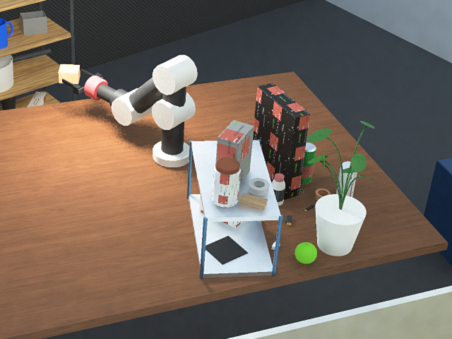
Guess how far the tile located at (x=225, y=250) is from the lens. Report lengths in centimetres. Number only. 263
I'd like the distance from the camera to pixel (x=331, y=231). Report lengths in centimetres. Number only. 260
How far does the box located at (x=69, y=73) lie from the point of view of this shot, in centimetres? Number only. 317
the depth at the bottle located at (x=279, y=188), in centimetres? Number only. 281
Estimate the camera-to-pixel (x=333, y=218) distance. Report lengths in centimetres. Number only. 260
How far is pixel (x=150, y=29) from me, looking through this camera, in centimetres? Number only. 560
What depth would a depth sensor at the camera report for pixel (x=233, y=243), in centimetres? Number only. 266
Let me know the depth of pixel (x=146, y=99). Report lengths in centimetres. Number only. 295
